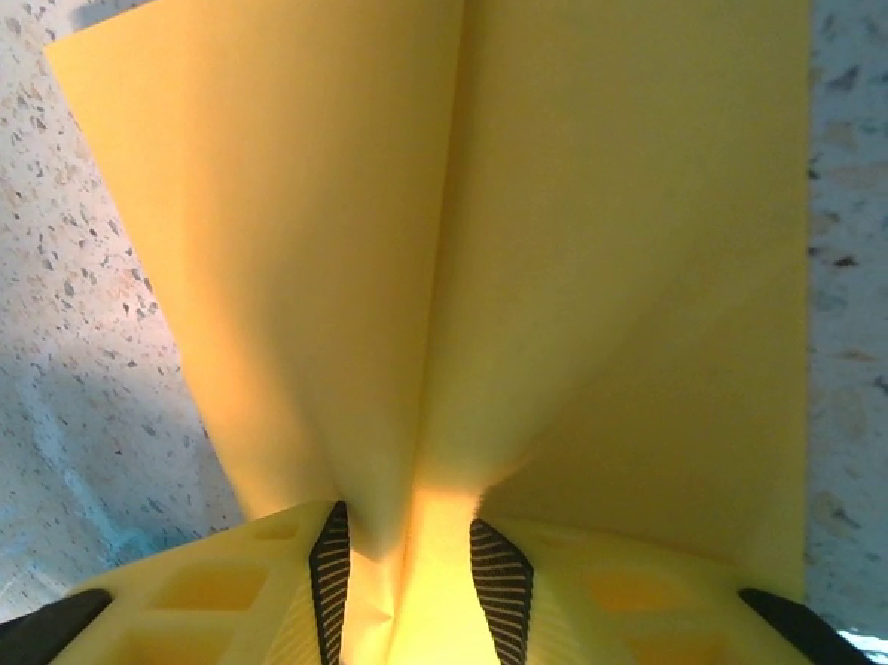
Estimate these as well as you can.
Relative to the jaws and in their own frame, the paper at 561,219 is 15 millimetres to the right, 53 millimetres up and 6 millimetres back.
